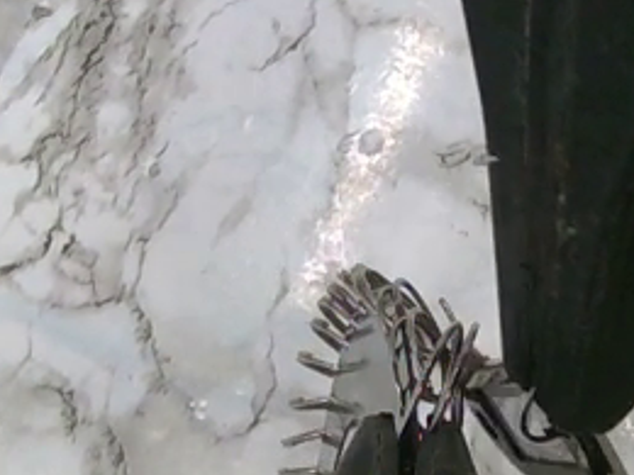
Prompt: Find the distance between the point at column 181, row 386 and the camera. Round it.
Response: 32 cm

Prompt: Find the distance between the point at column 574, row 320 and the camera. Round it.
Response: 9 cm

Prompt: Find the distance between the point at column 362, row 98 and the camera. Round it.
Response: 34 cm

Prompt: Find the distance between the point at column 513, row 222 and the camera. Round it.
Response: 9 cm

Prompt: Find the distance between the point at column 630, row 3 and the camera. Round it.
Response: 7 cm

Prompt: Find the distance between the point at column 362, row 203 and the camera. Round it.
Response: 33 cm

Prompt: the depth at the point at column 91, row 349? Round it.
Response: 32 cm

